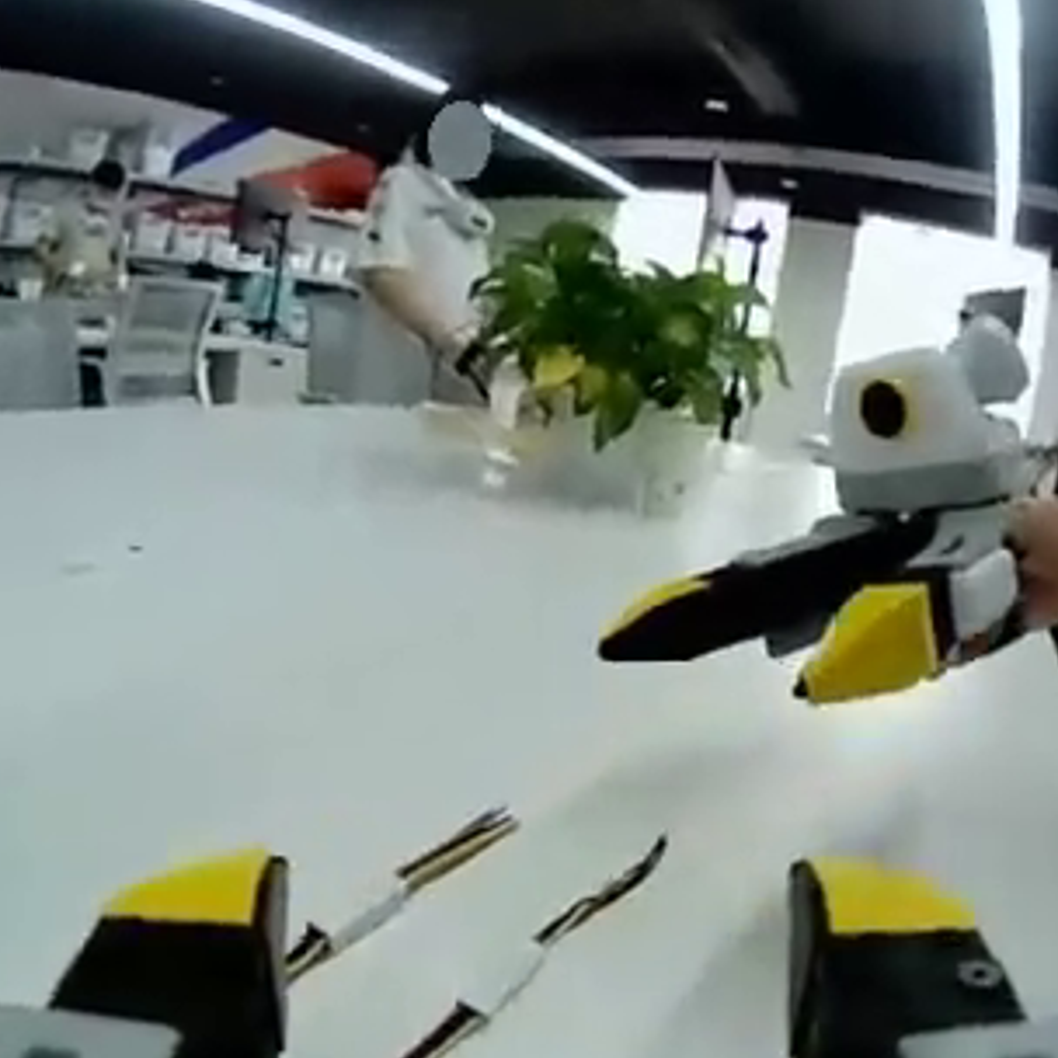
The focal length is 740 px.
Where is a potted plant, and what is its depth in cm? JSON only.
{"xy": [631, 356], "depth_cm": 81.1}
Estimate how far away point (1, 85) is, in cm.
361.3
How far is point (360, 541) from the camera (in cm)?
55.5
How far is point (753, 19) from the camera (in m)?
3.152
